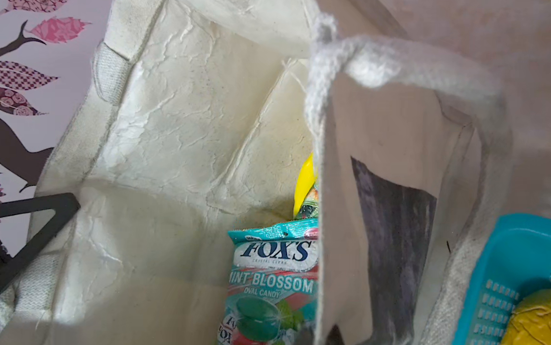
Question: From the viewpoint of this shot, is the point at (296,298) under 200mm away?
Answer: No.

Question: Tell me the distance from the viewpoint to the point at (34,121). No need to be exact.
Answer: 578mm.

Question: Which is the more faraway one, the point at (98,13) or the point at (177,64)?
Answer: The point at (98,13).

Question: Find the depth of the point at (247,5). No need to be exact.
Answer: 210mm.

Question: Checking: how far is the point at (186,324) from my camera right now? No need to be exact.
Answer: 355mm.

Question: Compute the depth of the point at (254,132) in camera coordinates. No need to be exact.
Answer: 357mm.

